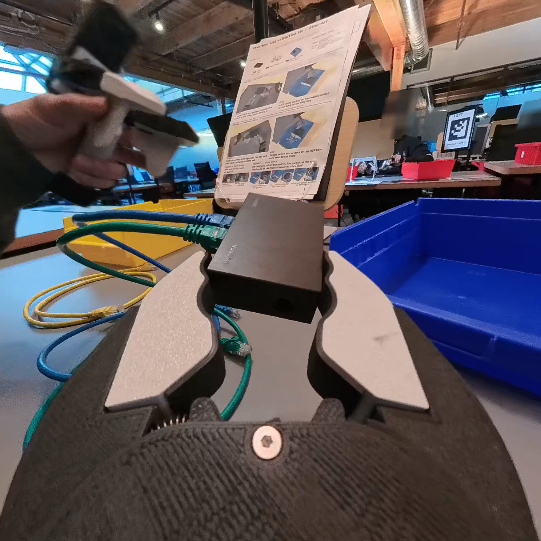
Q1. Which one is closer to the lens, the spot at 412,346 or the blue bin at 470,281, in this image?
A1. the spot at 412,346

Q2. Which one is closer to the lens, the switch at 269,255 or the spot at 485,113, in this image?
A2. the switch at 269,255

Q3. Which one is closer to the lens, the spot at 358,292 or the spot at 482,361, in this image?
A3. the spot at 358,292

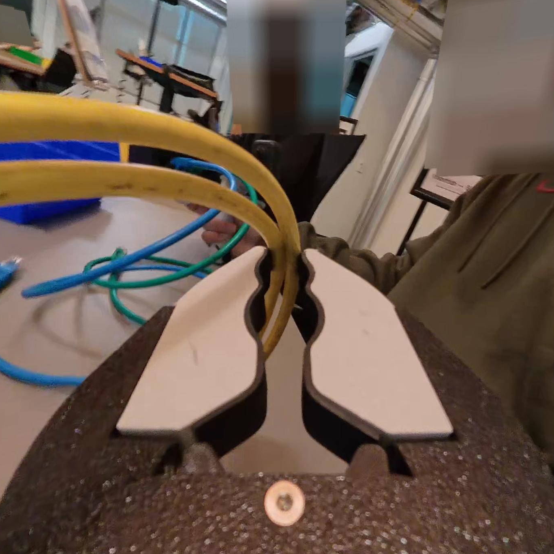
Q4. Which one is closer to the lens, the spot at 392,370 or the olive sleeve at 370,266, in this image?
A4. the spot at 392,370

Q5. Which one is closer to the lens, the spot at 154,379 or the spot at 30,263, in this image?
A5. the spot at 154,379

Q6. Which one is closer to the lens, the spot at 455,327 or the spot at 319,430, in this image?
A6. the spot at 319,430

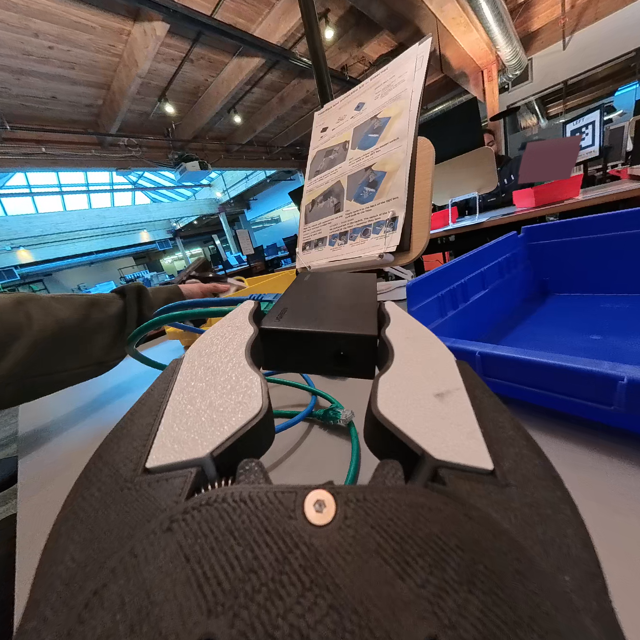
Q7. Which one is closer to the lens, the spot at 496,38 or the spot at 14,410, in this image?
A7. the spot at 14,410

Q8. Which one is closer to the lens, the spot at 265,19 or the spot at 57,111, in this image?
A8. the spot at 265,19

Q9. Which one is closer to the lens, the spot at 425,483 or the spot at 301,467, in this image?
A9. the spot at 425,483

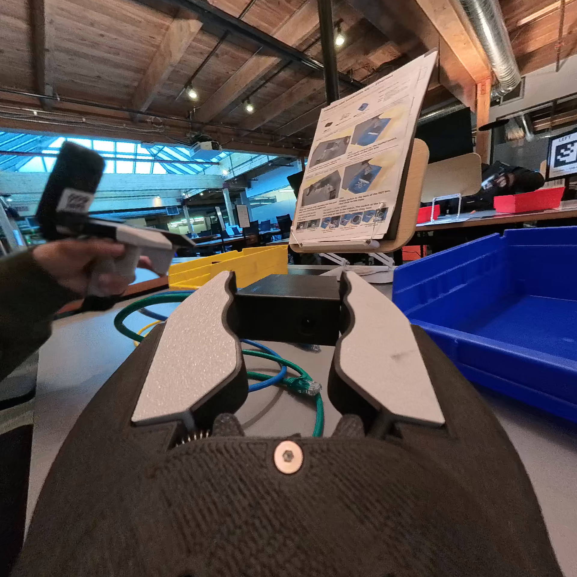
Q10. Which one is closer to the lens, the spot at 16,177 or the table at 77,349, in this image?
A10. the table at 77,349

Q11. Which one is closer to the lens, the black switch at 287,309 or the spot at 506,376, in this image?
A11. the black switch at 287,309

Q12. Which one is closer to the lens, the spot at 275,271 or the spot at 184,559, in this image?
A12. the spot at 184,559

